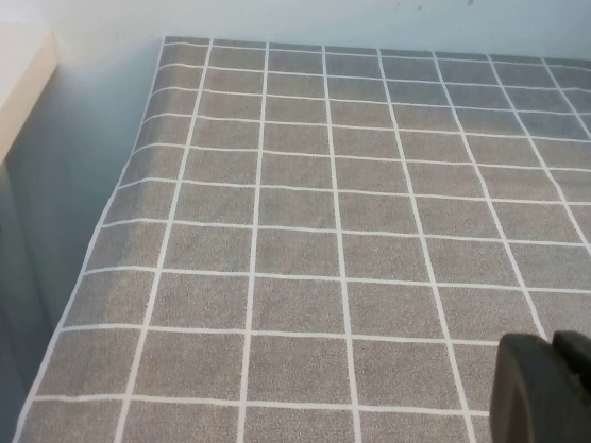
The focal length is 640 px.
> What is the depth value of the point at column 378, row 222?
The depth is 0.42 m.
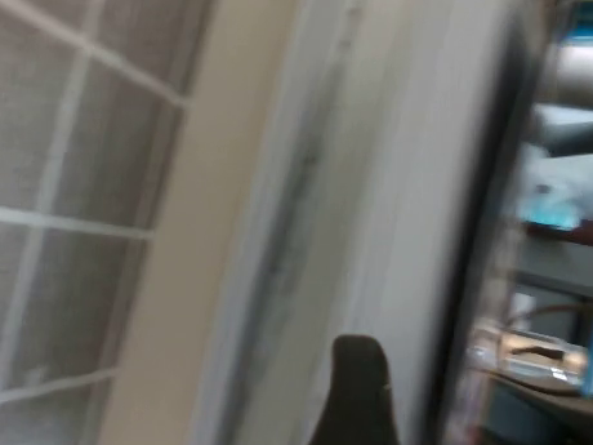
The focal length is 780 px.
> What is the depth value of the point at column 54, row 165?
The depth is 0.17 m.
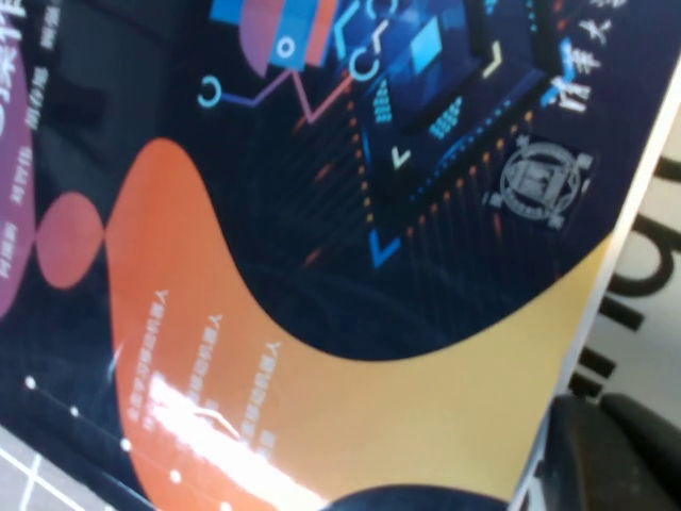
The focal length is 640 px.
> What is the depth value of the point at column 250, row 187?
The depth is 0.17 m.
